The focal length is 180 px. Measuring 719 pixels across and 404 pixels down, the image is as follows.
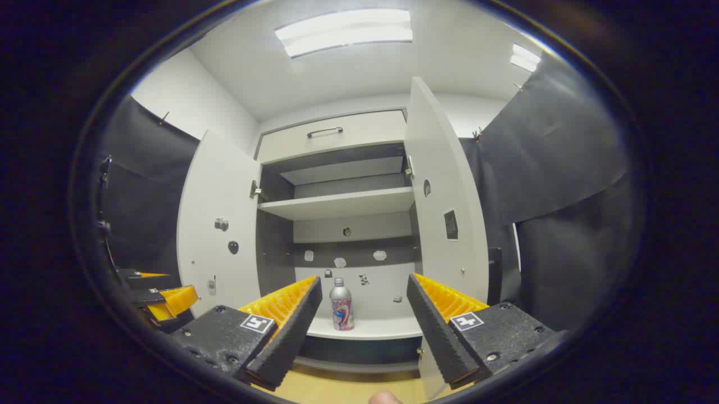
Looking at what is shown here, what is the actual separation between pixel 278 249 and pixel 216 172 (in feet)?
1.23

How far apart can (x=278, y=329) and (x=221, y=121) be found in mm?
1796

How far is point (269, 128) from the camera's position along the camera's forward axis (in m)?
1.71

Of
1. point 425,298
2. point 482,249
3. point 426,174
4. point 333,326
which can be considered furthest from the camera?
point 333,326

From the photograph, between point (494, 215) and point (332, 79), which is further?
point (332, 79)

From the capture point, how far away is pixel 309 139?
0.52m

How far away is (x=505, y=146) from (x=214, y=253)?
1343 millimetres

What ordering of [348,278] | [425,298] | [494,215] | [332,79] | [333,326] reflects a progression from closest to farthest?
[425,298] → [333,326] → [348,278] → [494,215] → [332,79]

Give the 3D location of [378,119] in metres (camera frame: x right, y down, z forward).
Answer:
(0.063, -0.310, 0.509)

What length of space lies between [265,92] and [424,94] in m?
1.95

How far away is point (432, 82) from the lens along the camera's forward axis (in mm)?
1484

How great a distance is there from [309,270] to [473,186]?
687 millimetres

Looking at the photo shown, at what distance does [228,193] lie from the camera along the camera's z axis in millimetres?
361

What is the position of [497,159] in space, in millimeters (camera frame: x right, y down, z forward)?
(853, -323, 832)

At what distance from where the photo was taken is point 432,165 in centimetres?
26.9

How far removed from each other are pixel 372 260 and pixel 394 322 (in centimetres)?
29.2

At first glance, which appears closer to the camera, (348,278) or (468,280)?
(468,280)

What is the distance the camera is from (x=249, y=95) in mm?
1294

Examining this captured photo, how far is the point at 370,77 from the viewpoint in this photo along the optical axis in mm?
1422

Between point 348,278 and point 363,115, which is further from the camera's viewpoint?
point 348,278

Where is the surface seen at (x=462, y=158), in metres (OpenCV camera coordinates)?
(0.119, -0.061, 0.178)

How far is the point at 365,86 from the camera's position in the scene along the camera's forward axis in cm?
156.7

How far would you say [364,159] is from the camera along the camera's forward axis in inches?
22.48
